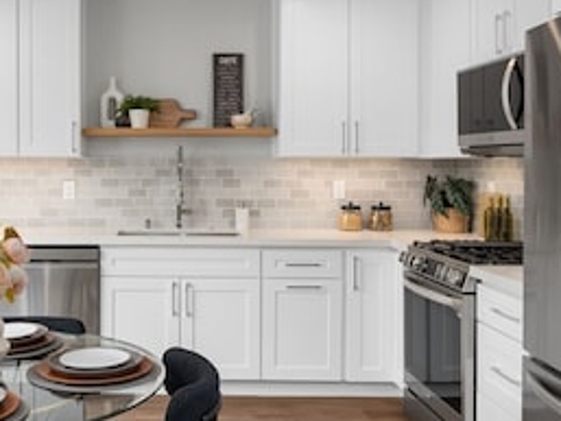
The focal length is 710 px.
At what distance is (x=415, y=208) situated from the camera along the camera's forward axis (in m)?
5.09

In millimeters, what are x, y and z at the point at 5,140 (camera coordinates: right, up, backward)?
(-1737, 438, -4276)

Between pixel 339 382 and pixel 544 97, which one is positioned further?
pixel 339 382

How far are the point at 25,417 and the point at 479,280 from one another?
7.00 ft

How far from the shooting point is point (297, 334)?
437cm

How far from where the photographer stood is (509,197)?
4300mm

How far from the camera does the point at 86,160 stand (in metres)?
4.72

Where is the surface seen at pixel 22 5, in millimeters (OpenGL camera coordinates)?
(-1615, 1290, -4213)

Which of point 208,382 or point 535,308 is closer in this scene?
point 208,382

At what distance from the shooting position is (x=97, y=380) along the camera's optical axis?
2044 mm

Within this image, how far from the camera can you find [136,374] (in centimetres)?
213

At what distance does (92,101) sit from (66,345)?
2.61 m

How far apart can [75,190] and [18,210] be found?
0.41m

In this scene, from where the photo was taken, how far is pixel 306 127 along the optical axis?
181 inches

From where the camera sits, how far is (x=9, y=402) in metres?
1.81

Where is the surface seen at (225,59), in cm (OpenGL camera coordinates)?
(-38, 103, -484)

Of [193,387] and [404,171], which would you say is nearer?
[193,387]

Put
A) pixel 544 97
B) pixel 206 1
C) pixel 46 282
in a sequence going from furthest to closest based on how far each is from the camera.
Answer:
pixel 206 1 > pixel 46 282 > pixel 544 97

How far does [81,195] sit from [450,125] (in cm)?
238

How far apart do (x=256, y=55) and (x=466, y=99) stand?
5.44 ft

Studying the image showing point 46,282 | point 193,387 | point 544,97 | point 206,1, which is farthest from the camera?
point 206,1

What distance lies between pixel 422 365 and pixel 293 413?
0.77m

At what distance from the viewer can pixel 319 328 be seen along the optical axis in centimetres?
439
